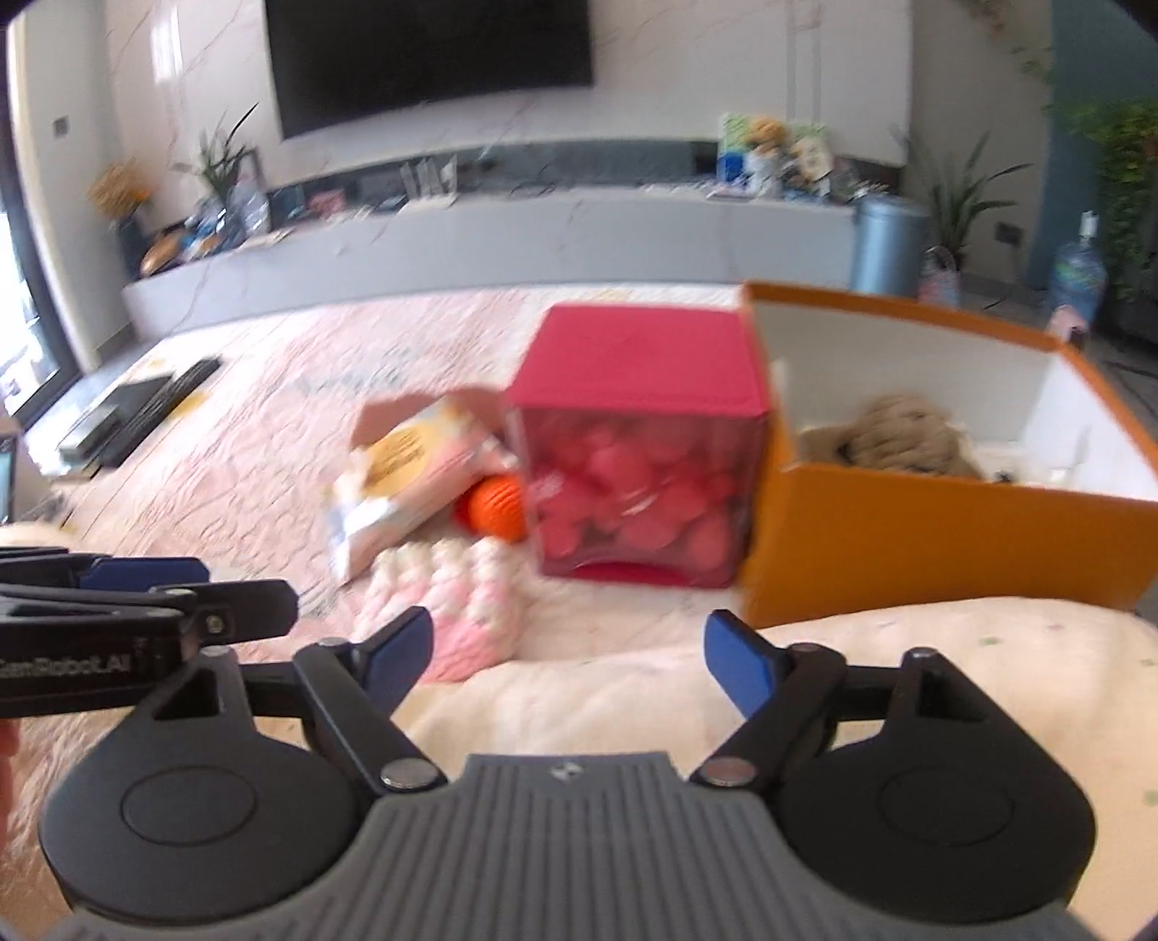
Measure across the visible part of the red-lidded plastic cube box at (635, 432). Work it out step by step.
Real size: about 15.4 cm
Edge pixels: (625, 581), (645, 306)
Size in the image = sqrt((645 - 625)^2 + (581 - 306)^2) = 276 px
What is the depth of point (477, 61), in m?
1.364
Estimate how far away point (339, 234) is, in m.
1.667
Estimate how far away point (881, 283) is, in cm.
142.7
